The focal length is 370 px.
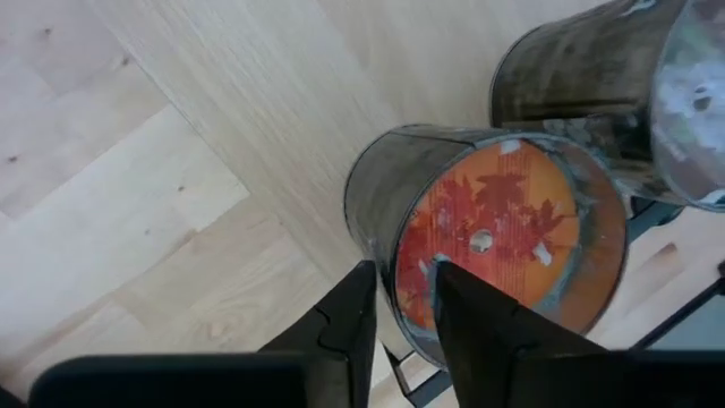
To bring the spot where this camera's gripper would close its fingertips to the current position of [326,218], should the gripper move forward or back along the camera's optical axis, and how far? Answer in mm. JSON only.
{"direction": "forward", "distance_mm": 71}

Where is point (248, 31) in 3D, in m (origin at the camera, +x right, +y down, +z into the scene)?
(-0.050, -0.075, 0.155)

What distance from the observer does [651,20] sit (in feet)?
0.346

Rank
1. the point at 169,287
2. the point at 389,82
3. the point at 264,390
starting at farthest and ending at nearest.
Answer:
the point at 169,287, the point at 389,82, the point at 264,390

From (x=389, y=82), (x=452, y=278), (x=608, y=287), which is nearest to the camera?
(x=452, y=278)

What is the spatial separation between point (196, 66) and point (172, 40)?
13 mm

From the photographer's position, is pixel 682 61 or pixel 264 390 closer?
pixel 264 390

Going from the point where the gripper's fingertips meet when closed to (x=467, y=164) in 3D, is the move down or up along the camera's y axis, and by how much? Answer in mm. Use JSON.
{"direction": "up", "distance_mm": 32}

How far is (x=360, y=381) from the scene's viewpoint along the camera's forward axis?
0.072m

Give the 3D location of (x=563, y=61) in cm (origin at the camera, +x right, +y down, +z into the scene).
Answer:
(7.4, -5.4, 13.5)

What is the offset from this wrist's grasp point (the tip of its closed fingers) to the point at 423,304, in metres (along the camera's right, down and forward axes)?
(0.009, 0.013, 0.013)

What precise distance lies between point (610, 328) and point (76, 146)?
0.565 meters

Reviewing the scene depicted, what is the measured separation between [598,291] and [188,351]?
0.341 meters

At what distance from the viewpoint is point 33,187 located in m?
0.281

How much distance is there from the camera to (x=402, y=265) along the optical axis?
117 millimetres

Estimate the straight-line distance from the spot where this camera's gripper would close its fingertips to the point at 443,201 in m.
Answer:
0.026

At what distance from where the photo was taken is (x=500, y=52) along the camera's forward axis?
178 millimetres

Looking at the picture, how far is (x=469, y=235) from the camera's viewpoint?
0.121 meters

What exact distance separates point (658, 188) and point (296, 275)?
0.282 m

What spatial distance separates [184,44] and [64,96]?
0.627 ft

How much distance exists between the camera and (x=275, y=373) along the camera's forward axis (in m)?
0.035

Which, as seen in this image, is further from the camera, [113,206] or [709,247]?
[709,247]

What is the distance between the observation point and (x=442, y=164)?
0.319ft

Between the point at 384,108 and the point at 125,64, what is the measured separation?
0.732 ft

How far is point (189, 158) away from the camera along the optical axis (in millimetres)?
298

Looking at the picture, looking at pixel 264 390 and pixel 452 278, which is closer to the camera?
pixel 264 390

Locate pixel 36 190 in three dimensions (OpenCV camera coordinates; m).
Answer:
(-0.255, -0.013, 0.281)
